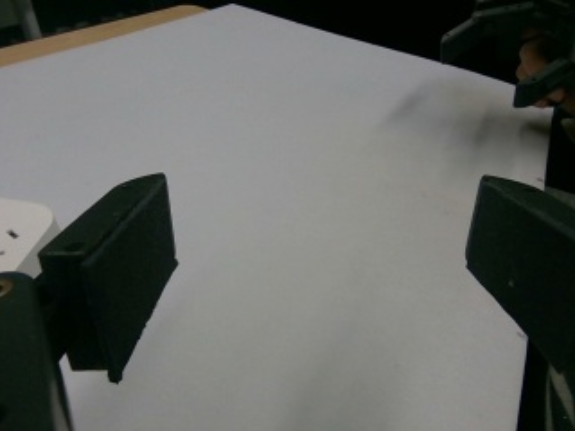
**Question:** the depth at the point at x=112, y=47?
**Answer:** About 18.6 inches.

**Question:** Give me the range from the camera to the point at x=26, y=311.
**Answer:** About 2.4 inches.

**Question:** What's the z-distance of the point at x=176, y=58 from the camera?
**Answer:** About 18.3 inches.

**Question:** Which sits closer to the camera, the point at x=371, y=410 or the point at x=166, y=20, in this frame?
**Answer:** The point at x=371, y=410.

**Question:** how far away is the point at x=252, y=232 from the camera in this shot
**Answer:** About 10.1 inches.

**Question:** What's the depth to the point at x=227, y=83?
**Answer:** About 16.8 inches.

